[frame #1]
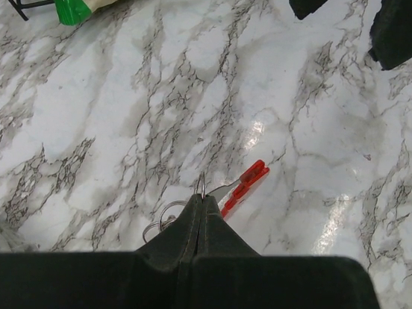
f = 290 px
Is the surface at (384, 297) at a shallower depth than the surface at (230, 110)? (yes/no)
yes

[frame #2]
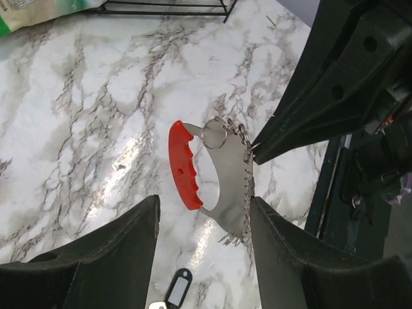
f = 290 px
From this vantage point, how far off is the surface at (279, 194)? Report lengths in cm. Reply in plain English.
Maybe 44 cm.

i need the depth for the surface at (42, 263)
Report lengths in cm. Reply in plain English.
Around 7 cm.

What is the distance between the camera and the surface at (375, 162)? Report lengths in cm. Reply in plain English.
Roughly 49 cm.

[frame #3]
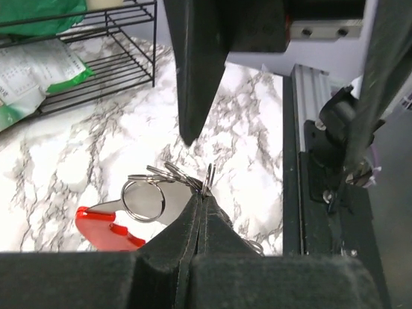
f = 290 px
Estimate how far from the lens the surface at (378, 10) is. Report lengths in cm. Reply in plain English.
Roughly 11 cm from the viewpoint.

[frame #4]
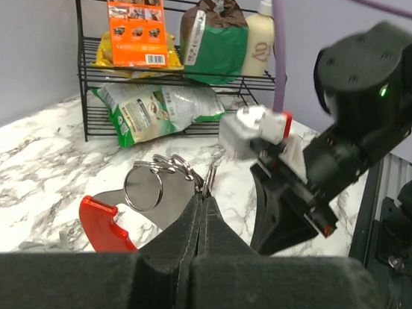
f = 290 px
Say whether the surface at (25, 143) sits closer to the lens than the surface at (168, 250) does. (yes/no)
no

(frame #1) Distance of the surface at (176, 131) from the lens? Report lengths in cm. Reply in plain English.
About 33 cm.

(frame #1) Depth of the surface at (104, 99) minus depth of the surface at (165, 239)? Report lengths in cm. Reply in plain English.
The surface at (104, 99) is 26 cm farther back.

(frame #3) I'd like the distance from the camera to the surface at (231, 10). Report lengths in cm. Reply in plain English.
Close to 17 cm.

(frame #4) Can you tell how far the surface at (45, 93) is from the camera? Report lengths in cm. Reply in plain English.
It's 67 cm away.

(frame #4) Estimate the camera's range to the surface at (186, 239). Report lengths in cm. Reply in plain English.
Maybe 9 cm.

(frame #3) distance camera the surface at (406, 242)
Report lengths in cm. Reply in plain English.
46 cm or so.

